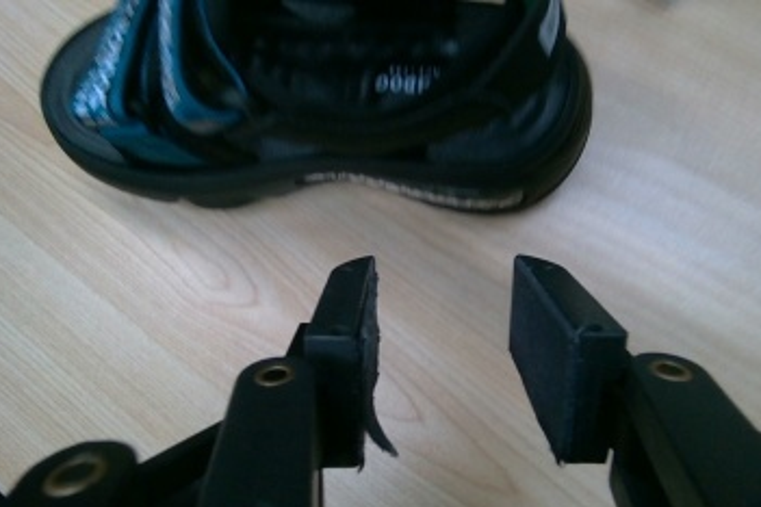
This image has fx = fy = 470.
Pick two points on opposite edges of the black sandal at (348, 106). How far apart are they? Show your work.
True size ≈ 18.8 cm
Edge pixels: (42, 106), (590, 106)
Size in the image = 590 − 42 = 548 px
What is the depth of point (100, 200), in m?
0.20
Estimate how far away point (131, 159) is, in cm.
16.2
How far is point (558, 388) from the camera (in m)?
0.08
